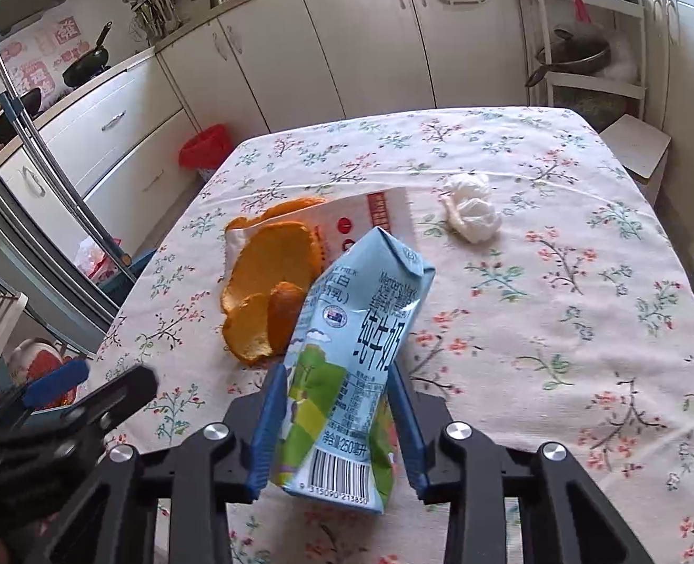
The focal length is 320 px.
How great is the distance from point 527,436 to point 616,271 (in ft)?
0.42

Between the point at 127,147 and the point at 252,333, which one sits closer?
the point at 252,333

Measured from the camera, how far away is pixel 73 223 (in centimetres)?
82.9

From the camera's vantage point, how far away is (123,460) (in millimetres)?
58

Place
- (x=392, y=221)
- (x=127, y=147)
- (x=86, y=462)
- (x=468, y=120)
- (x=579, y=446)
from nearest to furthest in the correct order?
1. (x=86, y=462)
2. (x=579, y=446)
3. (x=392, y=221)
4. (x=468, y=120)
5. (x=127, y=147)

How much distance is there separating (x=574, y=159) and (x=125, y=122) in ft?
4.76

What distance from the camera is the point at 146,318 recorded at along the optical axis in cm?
25.7

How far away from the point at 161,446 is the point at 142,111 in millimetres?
1439

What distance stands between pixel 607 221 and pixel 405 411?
223 millimetres

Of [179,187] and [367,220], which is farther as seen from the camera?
[179,187]

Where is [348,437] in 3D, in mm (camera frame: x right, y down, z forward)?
(1, 59, 113)

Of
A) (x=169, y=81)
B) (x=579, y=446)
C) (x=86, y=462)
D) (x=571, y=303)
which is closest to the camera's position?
(x=86, y=462)

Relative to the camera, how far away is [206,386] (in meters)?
0.19

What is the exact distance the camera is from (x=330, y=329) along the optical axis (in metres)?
0.13

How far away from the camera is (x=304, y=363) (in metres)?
0.12

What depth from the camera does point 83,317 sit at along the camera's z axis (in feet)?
1.67

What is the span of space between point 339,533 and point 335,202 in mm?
195

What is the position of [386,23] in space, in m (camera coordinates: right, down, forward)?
(0.146, -0.899, 0.853)

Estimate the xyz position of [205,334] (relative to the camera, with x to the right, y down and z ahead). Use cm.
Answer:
(-10.6, 3.9, 22.5)

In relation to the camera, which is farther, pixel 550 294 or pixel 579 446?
pixel 550 294

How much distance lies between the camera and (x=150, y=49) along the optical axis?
98.4 cm

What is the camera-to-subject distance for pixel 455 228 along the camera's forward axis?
0.735 feet

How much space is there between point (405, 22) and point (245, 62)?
0.66 meters
